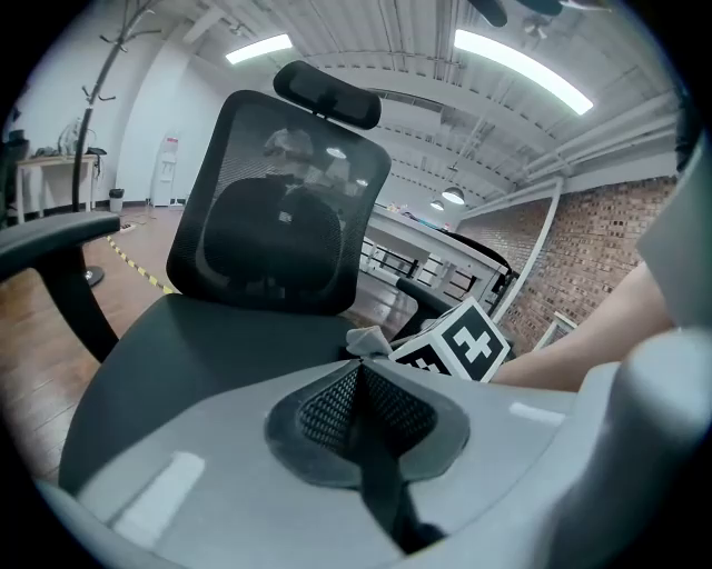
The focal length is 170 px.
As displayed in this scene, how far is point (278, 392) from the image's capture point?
0.216ft

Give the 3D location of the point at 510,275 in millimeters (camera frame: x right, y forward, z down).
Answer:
(524, 457, -17)

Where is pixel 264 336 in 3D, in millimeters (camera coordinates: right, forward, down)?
(-186, 303, 113)

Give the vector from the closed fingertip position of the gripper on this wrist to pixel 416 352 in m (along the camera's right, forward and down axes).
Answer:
(0.044, 0.024, 0.010)

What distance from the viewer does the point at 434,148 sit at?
10.008ft

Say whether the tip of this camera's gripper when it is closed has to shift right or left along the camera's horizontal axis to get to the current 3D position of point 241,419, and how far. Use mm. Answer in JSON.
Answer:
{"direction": "left", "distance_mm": 50}

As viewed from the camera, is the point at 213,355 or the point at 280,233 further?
the point at 280,233

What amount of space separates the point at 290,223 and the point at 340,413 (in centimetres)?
38.8

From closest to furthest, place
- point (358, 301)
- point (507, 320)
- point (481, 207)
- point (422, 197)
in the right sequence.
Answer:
point (358, 301) → point (507, 320) → point (481, 207) → point (422, 197)

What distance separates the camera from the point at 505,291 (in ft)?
6.665

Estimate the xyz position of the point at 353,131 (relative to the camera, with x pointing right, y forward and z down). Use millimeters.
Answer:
(-12, 431, -474)

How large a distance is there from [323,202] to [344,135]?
0.818ft

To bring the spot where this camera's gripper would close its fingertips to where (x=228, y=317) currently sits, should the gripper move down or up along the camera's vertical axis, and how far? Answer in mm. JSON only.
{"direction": "down", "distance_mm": 27}

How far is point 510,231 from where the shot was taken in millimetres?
2600

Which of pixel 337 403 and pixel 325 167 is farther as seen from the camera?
pixel 325 167

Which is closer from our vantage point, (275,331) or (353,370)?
(353,370)

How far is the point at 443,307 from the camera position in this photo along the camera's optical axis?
0.895ft

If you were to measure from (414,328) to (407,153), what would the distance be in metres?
5.295

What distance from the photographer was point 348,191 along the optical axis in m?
0.433

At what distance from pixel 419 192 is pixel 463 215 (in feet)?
5.650

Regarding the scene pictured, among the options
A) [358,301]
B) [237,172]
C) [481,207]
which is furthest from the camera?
[481,207]

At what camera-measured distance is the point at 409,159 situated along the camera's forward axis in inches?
165.92

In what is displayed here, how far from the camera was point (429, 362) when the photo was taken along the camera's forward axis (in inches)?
4.86

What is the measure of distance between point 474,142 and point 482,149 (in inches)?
9.22

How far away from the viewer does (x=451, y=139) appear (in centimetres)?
253.5

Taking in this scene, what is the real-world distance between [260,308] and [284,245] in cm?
17.1

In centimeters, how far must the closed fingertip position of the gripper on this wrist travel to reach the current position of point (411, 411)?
5.0
